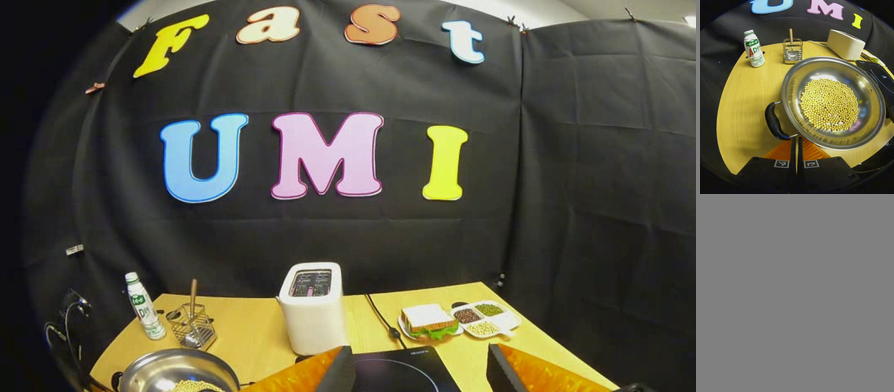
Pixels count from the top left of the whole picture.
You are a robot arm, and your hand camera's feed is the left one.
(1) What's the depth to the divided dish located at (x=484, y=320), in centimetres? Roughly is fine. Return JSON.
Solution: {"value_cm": 54}
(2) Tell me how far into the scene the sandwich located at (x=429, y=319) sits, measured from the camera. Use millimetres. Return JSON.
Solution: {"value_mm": 542}
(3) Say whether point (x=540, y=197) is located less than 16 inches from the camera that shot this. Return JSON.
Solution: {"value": false}
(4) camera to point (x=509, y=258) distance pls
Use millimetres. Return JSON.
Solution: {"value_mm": 1074}
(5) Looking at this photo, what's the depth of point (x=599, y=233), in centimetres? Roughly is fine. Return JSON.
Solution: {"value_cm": 66}
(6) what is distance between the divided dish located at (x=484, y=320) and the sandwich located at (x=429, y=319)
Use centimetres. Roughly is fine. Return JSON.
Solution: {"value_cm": 15}
